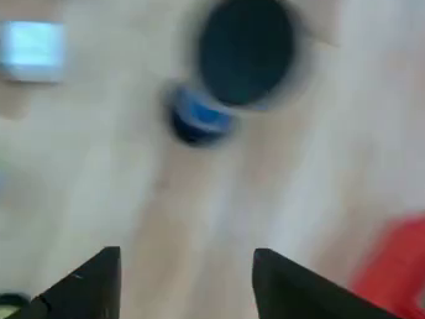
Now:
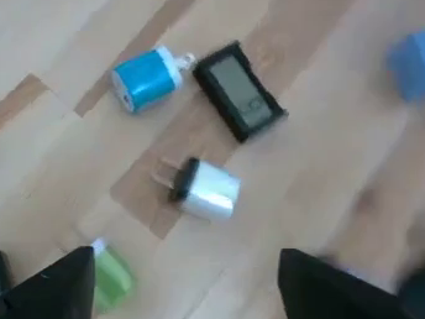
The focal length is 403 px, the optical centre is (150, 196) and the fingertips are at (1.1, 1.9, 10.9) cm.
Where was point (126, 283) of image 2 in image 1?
out of view
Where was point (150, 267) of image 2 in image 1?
[14, 153]
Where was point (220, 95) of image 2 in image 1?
out of view
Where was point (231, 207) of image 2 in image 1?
[58, 58]
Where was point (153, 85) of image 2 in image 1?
out of view
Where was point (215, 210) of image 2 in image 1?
[47, 69]
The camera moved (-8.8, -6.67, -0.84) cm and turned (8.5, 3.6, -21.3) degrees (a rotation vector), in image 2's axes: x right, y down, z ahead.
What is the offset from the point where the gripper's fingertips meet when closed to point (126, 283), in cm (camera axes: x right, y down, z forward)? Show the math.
In image 1: out of view, so can't triangulate
Depth: about 24.0 cm
Right of the camera = (x - centre x) * depth / focal length = (126 - 150) * 24.0 / 403 = -1.4 cm
Down from the camera = (y - centre y) * depth / focal length = (283 - 196) * 24.0 / 403 = 5.2 cm
Offset = (right, down, depth) - fingertips = (-1.4, 5.2, 24.0) - (1.1, 1.9, 10.9) = (-2.5, 3.3, 13.1) cm
Would closing now pinch that exact spot? no
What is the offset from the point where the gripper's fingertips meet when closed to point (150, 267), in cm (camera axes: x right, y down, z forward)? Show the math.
In image 1: (14, 153)
Lens distortion: small
With the camera's turn undone = (14, 153) rotated by (-8.5, -3.6, 21.3) degrees = (2, 160)
Disparity in x = 2 - 150 = -148 px
Pixels from centre = 2 - 150 = -148 px
Depth = (focal length * move right - pixels from centre * move ahead) / disparity = (403 * (-8.8) - (-148) * (-0.84)) / (-148) = (-3546.4 - 124.32) / (-148) = -3670.72 / (-148) = 24.8 cm
Right of the camera = (x - centre x) * depth / focal length = (150 - 150) * 24.8 / 403 = 0.0 cm
Down from the camera = (y - centre y) * depth / focal length = (267 - 196) * 24.8 / 403 = 4.4 cm
Offset = (right, down, depth) - fingertips = (0.0, 4.4, 24.8) - (1.1, 1.9, 10.9) = (-1.1, 2.5, 13.9) cm
Would closing now pinch that exact spot? no
